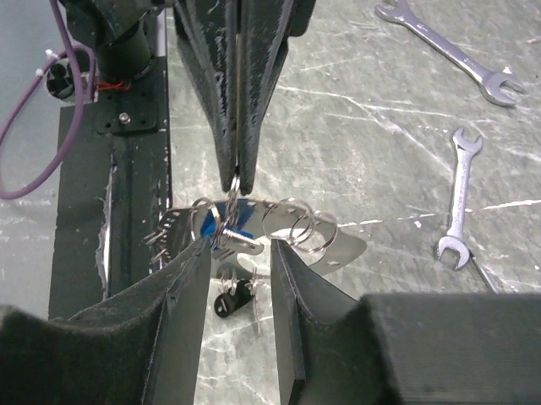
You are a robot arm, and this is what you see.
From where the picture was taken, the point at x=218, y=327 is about 34 cm away.
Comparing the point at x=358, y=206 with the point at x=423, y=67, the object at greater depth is the point at x=423, y=67.
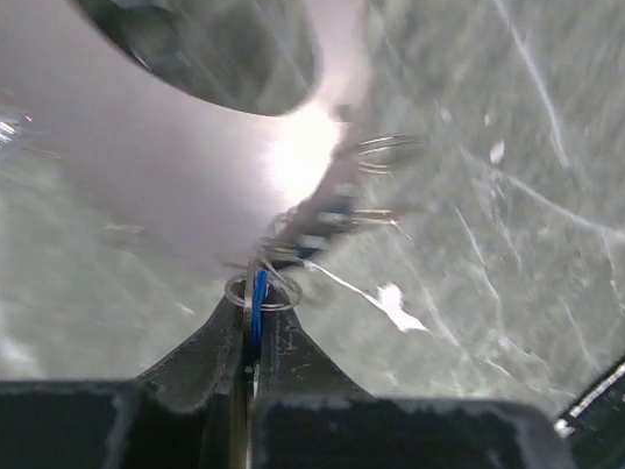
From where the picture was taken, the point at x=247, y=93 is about 19 cm away.
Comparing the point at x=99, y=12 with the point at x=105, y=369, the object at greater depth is the point at x=105, y=369.
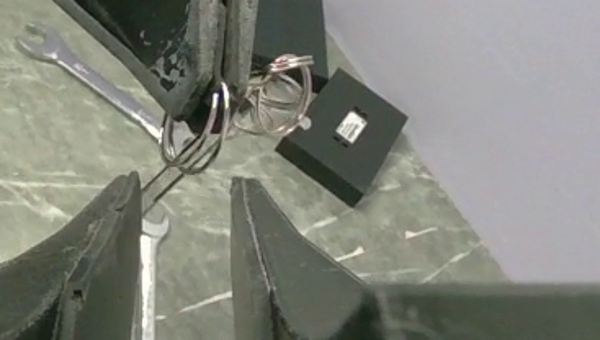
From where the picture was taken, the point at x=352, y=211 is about 74 cm away.
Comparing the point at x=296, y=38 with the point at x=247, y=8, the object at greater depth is the point at x=296, y=38.
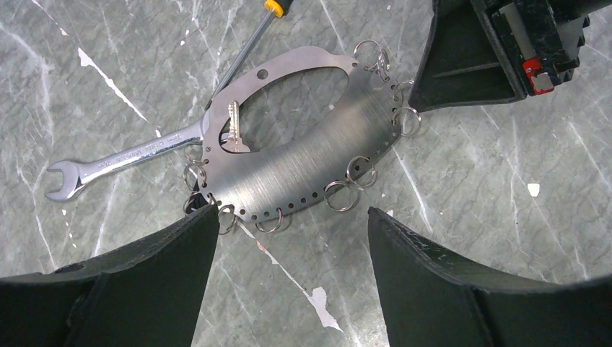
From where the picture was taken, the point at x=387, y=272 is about 11 cm away.
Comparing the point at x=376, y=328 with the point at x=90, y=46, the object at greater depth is the point at x=90, y=46.
